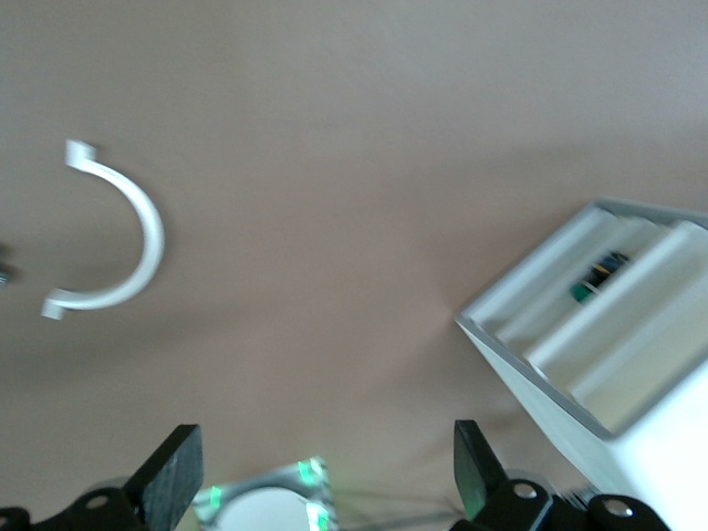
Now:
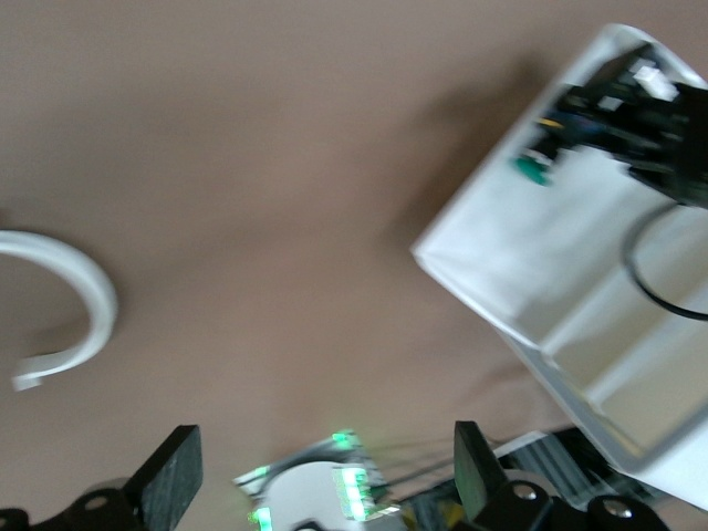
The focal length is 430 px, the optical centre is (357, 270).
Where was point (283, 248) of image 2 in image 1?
[318, 246]
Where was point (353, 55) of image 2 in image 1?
[411, 108]
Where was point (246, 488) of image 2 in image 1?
[198, 512]
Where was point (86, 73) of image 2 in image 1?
[222, 63]
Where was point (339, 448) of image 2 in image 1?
[305, 482]
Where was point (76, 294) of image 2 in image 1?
[131, 239]
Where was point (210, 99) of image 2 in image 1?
[302, 107]
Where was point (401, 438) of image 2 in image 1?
[367, 485]
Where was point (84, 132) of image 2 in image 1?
[201, 104]
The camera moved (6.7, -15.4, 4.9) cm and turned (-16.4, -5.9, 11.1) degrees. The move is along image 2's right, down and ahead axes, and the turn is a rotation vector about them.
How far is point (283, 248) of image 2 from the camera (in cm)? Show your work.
Same point in image 1: (318, 246)
Lens distortion: small
Without the rotation = (318, 246) rotated by (16.4, 5.9, -11.1) degrees = (345, 122)
Parallax in y = 122 - 248 = -126 px
Pixels from centre = 122 - 270 = -148 px
Depth = (focal length * move down - pixels from centre * move ahead) / parallax = (430 * (-15.4) - (-148) * 4.9) / (-126) = (-6622 - (-725.2)) / (-126) = -5896.8 / (-126) = 46.8 cm
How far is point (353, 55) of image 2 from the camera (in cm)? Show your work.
Same point in image 1: (411, 108)
Lens distortion: small
Without the rotation = (411, 108) rotated by (16.4, 5.9, -11.1) degrees = (418, -73)
Parallax in y = -73 - 55 = -128 px
Pixels from centre = -73 - 270 = -343 px
Depth = (focal length * move down - pixels from centre * move ahead) / parallax = (430 * (-15.4) - (-343) * 4.9) / (-128) = (-6622 - (-1680.7)) / (-128) = -4941.3 / (-128) = 38.6 cm
